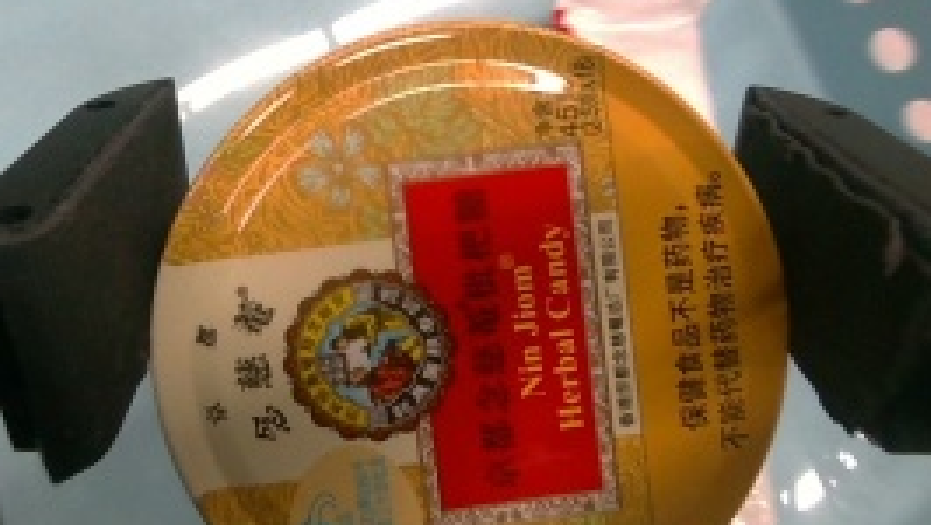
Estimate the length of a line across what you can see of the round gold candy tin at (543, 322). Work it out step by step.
True size: about 6.2 cm
Opposite edges: (155, 322), (785, 322)
Apparent size = 785 - 155 = 630 px
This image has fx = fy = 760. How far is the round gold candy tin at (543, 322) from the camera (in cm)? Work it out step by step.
Depth = focal length * true size / apparent size = 760 * 6.2 / 630 = 7.5 cm
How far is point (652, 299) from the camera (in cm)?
7.4
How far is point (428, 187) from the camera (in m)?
0.07
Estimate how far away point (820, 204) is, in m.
0.07
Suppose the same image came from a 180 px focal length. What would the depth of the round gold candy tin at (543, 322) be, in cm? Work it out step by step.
Depth = focal length * true size / apparent size = 180 * 6.2 / 630 = 1.8 cm
